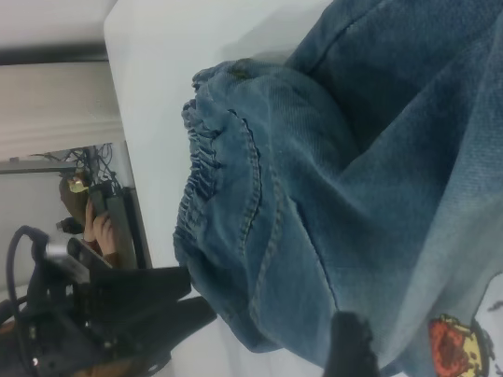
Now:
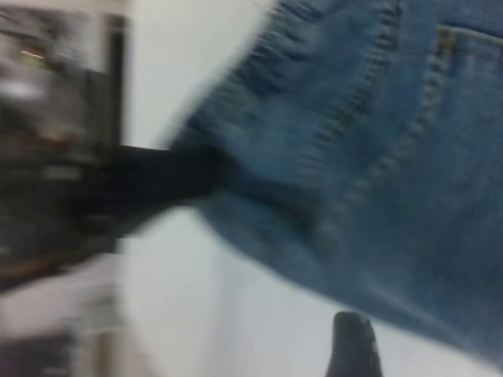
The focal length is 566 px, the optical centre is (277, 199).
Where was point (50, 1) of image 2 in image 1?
[66, 145]
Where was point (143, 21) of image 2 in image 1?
[134, 146]
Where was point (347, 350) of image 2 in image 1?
on the gripper
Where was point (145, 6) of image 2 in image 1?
[133, 135]
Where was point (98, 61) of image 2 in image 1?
[129, 178]
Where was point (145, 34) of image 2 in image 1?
[137, 156]
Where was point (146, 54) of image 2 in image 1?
[141, 171]
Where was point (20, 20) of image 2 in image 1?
[63, 156]
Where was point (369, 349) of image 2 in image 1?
on the gripper
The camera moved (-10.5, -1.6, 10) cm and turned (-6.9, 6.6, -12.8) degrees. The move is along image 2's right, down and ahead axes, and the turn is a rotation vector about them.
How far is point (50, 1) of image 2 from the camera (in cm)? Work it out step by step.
Same point in image 1: (66, 145)
Lens distortion: small
With the camera's turn undone = (66, 145) rotated by (6.9, -6.6, 12.8) degrees = (9, 14)
Shift in x = 9 - 50 = -41 px
Pixels from centre = 9 - 277 = -268 px
Depth = (focal length * move right - pixels from centre * move ahead) / shift = (566 * (-10.5) - (-268) * 10) / (-41) = (-5943 - (-2680)) / (-41) = -3263 / (-41) = 79.6 cm
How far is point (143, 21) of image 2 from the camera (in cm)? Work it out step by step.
Same point in image 1: (134, 146)
Lens distortion: small
With the camera's turn undone = (134, 146) rotated by (6.9, -6.6, 12.8) degrees = (83, 33)
Shift in x = 83 - 143 = -60 px
Pixels from centre = 83 - 277 = -194 px
Depth = (focal length * move right - pixels from centre * move ahead) / shift = (566 * (-10.5) - (-194) * 10) / (-60) = (-5943 - (-1940)) / (-60) = -4003 / (-60) = 66.7 cm
